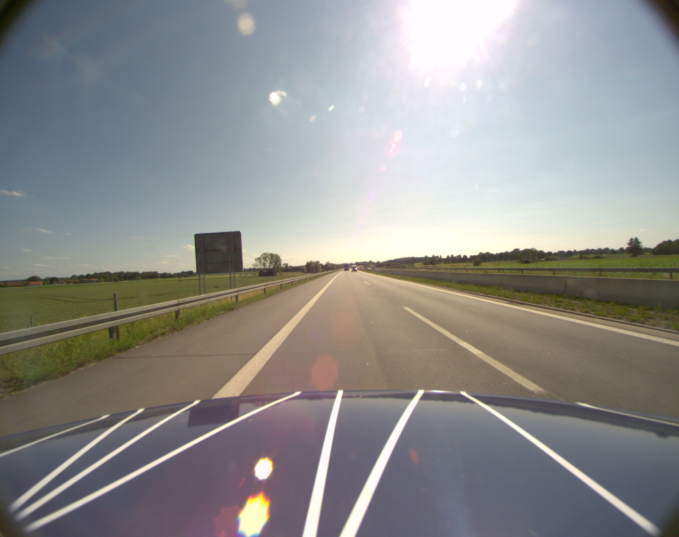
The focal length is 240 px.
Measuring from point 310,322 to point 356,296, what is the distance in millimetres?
6345

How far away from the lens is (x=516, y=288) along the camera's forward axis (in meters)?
11.3

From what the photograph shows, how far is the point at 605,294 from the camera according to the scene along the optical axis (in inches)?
297

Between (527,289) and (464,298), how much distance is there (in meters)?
2.60

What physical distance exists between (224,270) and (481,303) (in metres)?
13.4

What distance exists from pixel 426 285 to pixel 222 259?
49.4 ft

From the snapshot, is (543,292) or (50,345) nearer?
(50,345)

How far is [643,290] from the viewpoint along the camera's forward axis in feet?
21.7

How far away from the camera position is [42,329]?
1056 centimetres

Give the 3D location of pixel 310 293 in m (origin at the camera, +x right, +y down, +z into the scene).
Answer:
(-2.07, 1.49, 15.95)

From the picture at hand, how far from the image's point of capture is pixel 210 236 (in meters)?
14.0

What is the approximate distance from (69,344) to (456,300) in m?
12.0

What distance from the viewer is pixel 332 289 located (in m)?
18.2

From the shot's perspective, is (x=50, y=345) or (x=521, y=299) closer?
(x=50, y=345)

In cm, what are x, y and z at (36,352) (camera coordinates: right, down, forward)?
(-477, 126, 374)

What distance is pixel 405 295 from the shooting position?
1335 cm

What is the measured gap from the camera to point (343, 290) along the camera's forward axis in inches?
670

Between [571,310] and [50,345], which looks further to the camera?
[571,310]

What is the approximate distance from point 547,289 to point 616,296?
7.98 ft

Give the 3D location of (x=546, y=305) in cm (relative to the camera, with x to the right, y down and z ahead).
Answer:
(733, 122, 850)

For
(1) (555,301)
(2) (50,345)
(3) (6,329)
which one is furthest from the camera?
(3) (6,329)

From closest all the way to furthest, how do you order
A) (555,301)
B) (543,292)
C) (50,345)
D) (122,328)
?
(50,345) → (122,328) → (555,301) → (543,292)

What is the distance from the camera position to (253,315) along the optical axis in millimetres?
8756
